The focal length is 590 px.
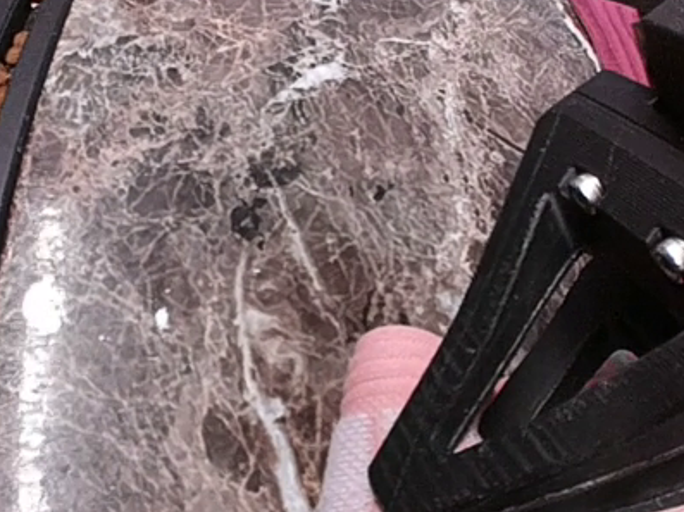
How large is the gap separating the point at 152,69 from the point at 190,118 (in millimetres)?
22

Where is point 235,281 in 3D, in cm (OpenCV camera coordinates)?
(-2.5, 0.6, 13.9)

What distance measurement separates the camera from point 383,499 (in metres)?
0.095

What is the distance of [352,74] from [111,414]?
0.401 feet

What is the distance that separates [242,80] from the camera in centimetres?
16.9

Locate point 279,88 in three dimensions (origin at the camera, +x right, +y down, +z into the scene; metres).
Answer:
(-0.019, -0.050, 0.171)

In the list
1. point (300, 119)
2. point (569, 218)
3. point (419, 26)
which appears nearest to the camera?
point (569, 218)

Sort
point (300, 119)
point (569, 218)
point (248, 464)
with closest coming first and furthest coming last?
point (569, 218) → point (248, 464) → point (300, 119)

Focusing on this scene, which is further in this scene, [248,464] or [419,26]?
[419,26]

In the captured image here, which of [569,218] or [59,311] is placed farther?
[59,311]

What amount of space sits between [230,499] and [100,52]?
131 mm

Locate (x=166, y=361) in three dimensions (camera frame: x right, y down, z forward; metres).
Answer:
(-0.039, 0.023, 0.126)

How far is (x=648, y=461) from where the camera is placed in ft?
0.237

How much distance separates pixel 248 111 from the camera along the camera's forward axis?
0.539 feet

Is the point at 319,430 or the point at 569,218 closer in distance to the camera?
the point at 569,218

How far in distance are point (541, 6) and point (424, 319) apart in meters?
0.166

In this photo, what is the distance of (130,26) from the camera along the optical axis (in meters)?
0.170

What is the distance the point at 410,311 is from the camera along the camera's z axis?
14.7 centimetres

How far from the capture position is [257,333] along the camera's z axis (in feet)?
0.441

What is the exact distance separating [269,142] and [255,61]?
3.2cm

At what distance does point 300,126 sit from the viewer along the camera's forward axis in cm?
16.6

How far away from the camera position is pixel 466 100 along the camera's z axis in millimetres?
189

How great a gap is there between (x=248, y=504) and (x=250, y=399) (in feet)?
0.076
